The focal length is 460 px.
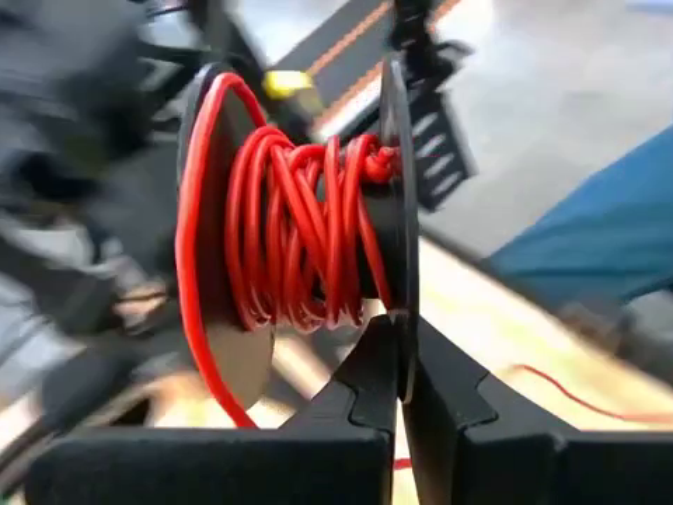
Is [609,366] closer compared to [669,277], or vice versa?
[609,366]

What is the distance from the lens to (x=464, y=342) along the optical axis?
440 mm

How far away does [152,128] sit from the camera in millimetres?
229

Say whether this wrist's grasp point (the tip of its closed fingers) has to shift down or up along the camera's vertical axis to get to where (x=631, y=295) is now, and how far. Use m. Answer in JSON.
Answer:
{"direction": "down", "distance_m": 0.038}

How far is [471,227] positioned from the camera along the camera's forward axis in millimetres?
1458

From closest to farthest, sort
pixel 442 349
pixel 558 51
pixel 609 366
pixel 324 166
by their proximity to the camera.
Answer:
pixel 442 349
pixel 324 166
pixel 609 366
pixel 558 51

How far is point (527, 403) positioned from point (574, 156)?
1.583m

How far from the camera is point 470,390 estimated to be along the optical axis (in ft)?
0.217

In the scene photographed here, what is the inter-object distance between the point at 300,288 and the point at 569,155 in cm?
156.9

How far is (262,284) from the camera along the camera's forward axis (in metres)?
0.109

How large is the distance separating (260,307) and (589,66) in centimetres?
193.0

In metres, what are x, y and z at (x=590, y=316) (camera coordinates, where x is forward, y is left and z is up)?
(0.340, -0.198, -0.050)

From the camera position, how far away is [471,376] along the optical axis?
71 millimetres

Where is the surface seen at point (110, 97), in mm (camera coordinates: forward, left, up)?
(201, 98, 67)

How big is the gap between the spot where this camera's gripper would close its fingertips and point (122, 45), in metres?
0.176

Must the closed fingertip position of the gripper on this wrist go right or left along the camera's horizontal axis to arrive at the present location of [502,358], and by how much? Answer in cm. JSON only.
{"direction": "right", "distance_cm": 13.9}

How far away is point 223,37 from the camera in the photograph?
0.517m

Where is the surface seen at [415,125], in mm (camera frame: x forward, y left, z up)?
(709, -125, 199)

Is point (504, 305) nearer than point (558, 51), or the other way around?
point (504, 305)

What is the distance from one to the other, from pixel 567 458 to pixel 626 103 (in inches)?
69.63

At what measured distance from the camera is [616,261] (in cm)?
58.2

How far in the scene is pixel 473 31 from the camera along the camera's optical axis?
2.175m

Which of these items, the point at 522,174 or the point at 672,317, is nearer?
the point at 672,317

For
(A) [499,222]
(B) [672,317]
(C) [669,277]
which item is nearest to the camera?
(C) [669,277]

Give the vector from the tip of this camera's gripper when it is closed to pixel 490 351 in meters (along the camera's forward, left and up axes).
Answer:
(0.314, -0.130, -0.074)

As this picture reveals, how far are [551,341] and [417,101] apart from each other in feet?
1.431
